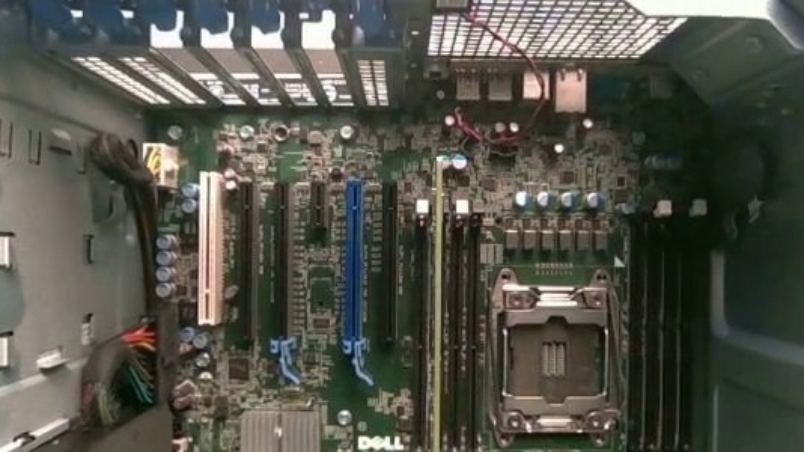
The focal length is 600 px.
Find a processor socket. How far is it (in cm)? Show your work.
Location: (553, 375)
Endpoints: (554, 287), (554, 433)
Size in pixels = 433 - 287 = 146 px
Physical size ≈ 8.4 cm
Depth = focal length * physical size / size in pixels = 600 * 8.4 / 146 = 34.5 cm
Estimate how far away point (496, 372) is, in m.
0.344
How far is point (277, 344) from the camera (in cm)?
33.4
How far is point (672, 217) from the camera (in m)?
0.343
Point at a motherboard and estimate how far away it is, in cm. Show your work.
Location: (396, 285)
Endpoints: (179, 340), (658, 317)
Size in pixels = sqrt((658 - 179)^2 + (340 - 317)^2) = 480 px
Physical size ≈ 27.8 cm
Depth = focal length * physical size / size in pixels = 600 * 27.8 / 480 = 34.8 cm
